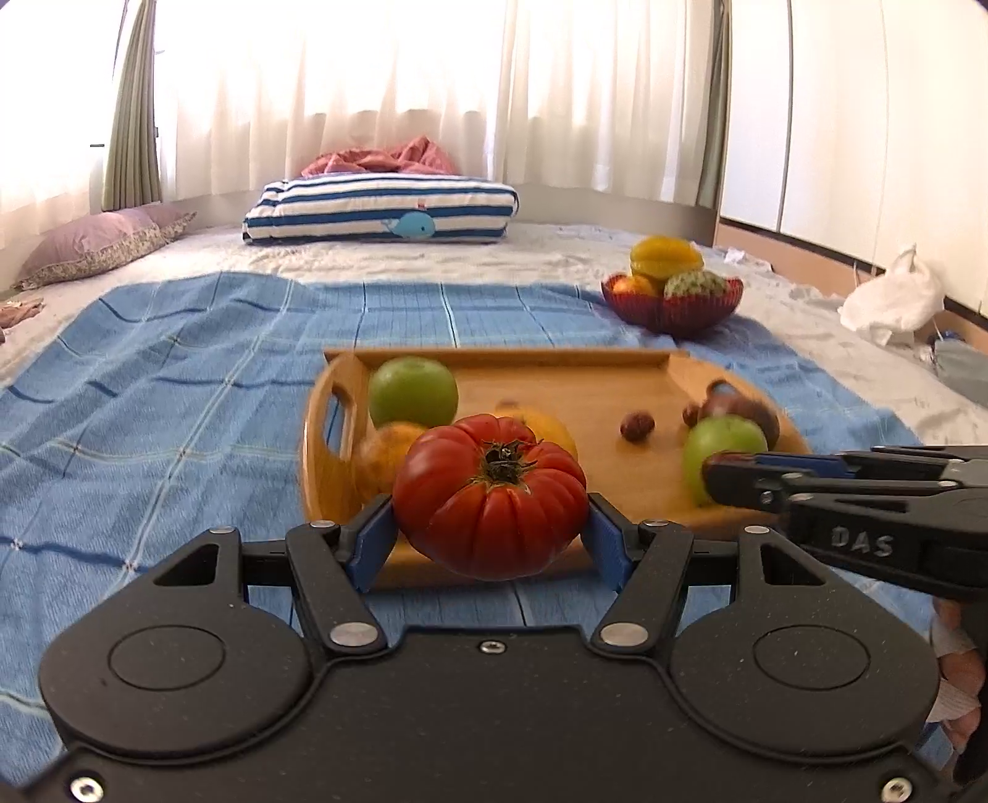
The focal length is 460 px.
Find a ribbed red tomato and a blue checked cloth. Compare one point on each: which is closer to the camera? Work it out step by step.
Ribbed red tomato: pixel (491, 495), depth ≈ 12.9 cm
Blue checked cloth: pixel (186, 383), depth ≈ 35.0 cm
Compare the depths: 12.9 < 35.0
Closer: ribbed red tomato
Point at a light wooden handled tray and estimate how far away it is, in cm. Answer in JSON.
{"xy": [556, 377], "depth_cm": 42.6}
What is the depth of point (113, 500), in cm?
21.5
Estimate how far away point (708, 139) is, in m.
1.57
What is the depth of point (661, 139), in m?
1.57
